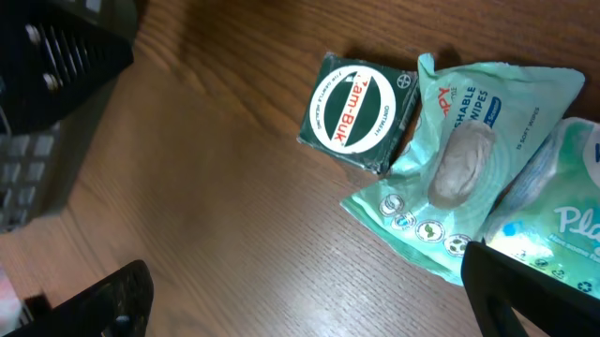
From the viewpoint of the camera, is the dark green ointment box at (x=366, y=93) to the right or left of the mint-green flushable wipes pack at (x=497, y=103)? Left.
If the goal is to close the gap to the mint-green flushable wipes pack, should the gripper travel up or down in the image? Up.
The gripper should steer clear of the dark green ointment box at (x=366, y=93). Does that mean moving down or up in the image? Down.
